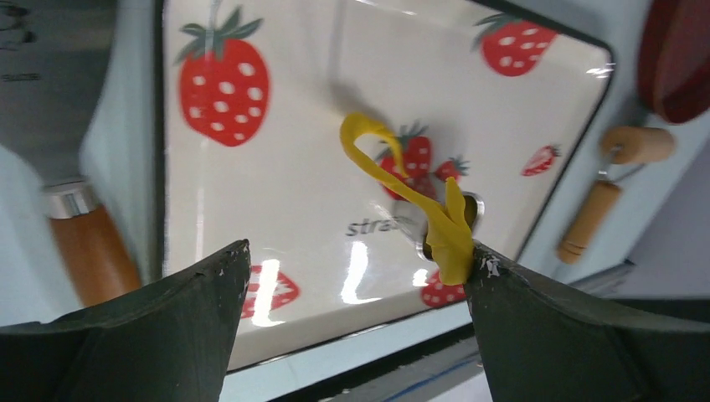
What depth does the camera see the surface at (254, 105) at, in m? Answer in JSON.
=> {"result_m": 0.179}
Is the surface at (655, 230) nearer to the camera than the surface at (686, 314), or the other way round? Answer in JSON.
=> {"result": "surface at (686, 314)"}
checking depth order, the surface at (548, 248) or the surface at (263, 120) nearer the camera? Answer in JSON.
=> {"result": "surface at (263, 120)"}
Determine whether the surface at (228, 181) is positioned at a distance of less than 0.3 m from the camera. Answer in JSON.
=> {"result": true}
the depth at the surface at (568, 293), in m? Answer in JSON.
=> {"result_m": 0.088}
